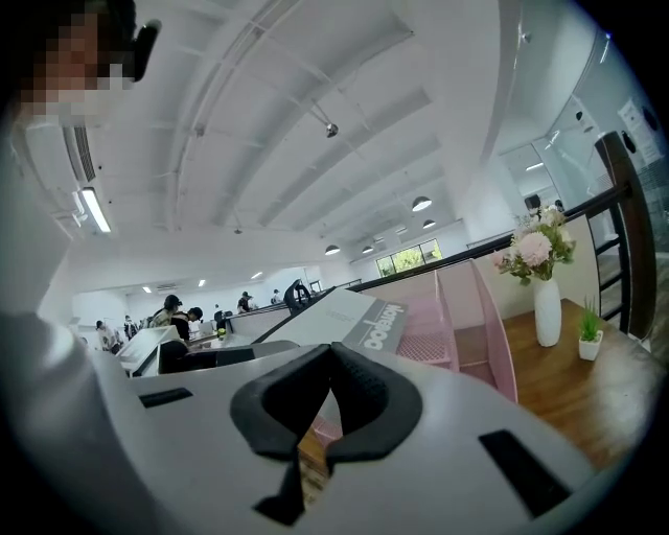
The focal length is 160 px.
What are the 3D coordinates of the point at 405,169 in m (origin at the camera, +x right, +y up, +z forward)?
(1.968, 2.567, 3.659)

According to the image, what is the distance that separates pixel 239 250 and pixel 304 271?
2.55 metres

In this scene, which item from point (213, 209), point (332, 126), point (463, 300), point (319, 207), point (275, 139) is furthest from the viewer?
point (319, 207)

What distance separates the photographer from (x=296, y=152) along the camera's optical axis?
2.70 m

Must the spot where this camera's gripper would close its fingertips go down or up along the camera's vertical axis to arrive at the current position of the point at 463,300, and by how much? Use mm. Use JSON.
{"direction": "down", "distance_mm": 90}

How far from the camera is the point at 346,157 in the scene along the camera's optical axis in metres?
3.09

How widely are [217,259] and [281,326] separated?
4.90m

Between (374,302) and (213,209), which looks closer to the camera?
(374,302)

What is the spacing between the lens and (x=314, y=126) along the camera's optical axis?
223.0 cm

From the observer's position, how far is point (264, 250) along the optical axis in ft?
15.92

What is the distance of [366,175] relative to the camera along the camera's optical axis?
12.415 ft

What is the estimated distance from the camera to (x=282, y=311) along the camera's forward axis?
4.230 ft

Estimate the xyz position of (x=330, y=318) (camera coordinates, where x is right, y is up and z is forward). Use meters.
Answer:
(-0.002, -0.070, 0.200)

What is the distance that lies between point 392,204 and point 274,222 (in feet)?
13.11

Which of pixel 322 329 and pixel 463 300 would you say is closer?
pixel 322 329

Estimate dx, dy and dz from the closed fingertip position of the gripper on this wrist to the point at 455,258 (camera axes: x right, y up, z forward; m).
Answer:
(0.547, 0.080, 0.483)

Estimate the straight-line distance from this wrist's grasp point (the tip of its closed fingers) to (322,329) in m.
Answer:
0.08

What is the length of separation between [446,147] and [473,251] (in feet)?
12.60

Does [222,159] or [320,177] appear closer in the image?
[222,159]

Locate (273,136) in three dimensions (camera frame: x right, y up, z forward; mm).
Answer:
(-1013, 2216, 2180)

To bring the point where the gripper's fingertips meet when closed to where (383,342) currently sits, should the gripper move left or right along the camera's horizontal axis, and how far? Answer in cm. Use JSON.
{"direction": "right", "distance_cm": 6.3}

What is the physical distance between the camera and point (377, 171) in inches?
143.19

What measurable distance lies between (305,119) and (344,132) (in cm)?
83.2

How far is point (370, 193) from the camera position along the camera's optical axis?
444.7cm

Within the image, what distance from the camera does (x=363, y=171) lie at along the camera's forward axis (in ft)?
12.03

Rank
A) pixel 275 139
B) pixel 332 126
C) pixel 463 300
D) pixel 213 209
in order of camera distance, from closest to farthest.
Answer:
pixel 463 300
pixel 332 126
pixel 275 139
pixel 213 209

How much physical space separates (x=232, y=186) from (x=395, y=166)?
13.168ft
